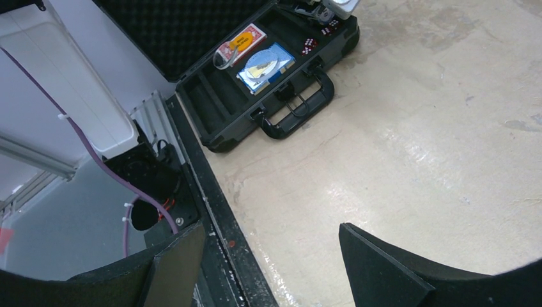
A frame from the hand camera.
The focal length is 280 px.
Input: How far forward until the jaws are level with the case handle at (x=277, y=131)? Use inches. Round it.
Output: Measured along the approach axis, the fingertips are short of the case handle at (x=277, y=131) by 11 in.
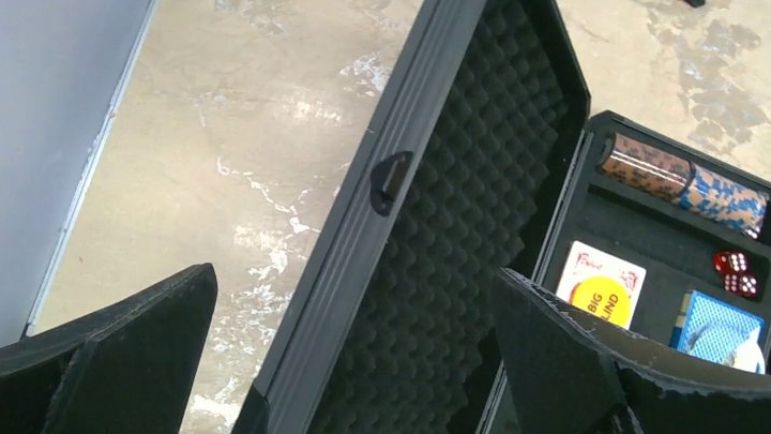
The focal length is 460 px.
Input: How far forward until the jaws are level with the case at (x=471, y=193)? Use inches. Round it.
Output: Measured along the approach axis, the fingertips are short of the case at (x=471, y=193) by 5 in.
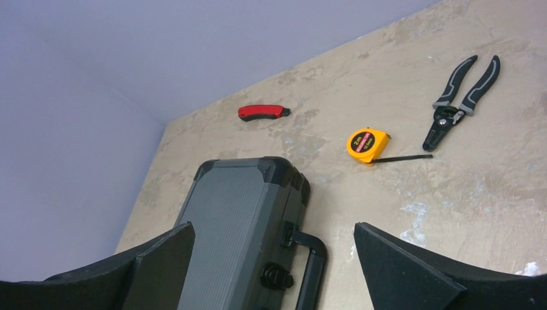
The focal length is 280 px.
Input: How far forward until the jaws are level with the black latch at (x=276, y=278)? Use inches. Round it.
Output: Measured along the approach axis, the fingertips are short of the black latch at (x=276, y=278) by 3 in.
